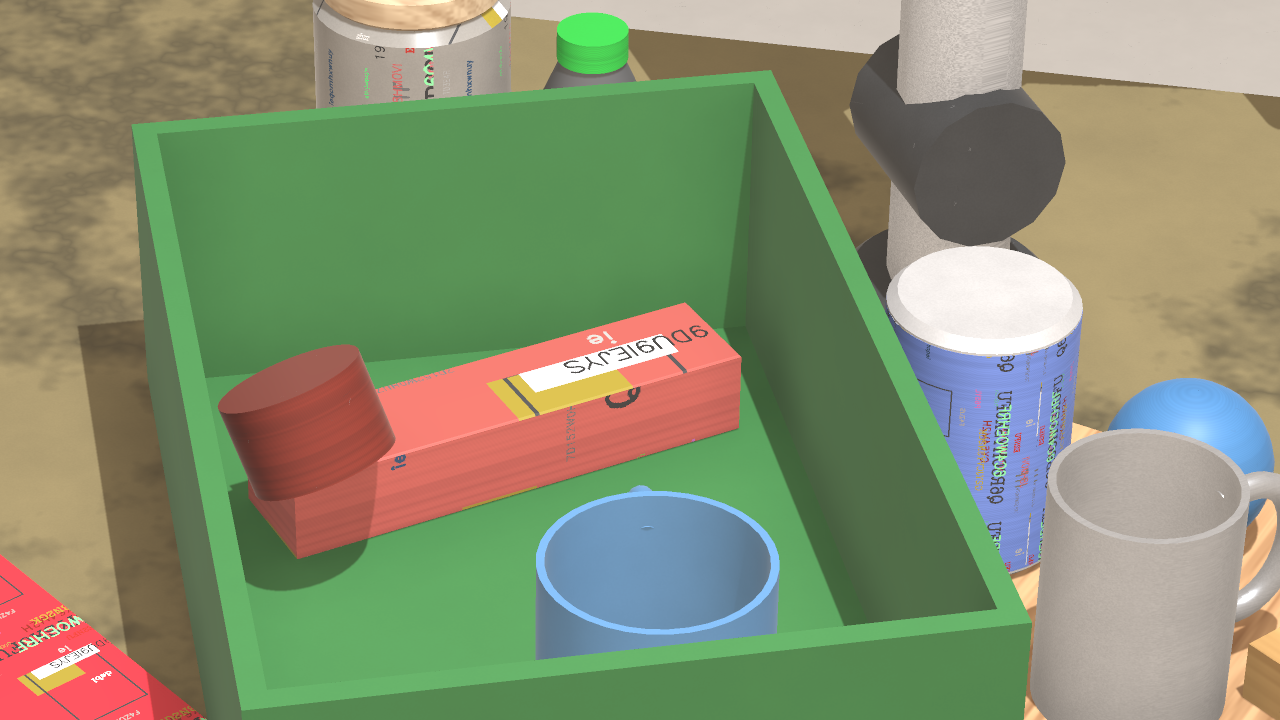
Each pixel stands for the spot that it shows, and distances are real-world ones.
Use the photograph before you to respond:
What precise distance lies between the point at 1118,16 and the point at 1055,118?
2.114m

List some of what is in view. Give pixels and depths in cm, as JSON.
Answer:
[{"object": "cylinder", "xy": [307, 423], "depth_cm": 144.1}]

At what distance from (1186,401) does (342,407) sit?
32.2 cm

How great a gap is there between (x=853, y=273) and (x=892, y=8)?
246.2 cm

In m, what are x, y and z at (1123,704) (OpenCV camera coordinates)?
(0.174, 0.124, 1.409)

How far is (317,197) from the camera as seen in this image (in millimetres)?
1576

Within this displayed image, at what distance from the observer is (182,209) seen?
1566mm

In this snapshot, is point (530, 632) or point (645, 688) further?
point (530, 632)

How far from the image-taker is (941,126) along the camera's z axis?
155.0 centimetres

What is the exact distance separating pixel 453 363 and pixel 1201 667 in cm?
36.9

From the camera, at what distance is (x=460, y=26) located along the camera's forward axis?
64.04 inches

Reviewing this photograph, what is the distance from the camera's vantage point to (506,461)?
5.029ft

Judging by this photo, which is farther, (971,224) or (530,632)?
(971,224)

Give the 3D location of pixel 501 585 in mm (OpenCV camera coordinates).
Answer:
(-53, 86, 1494)

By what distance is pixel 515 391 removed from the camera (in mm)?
1542

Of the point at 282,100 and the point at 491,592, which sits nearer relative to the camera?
the point at 491,592

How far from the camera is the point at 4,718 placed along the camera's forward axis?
1.394 metres

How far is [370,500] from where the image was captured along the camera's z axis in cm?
150.9
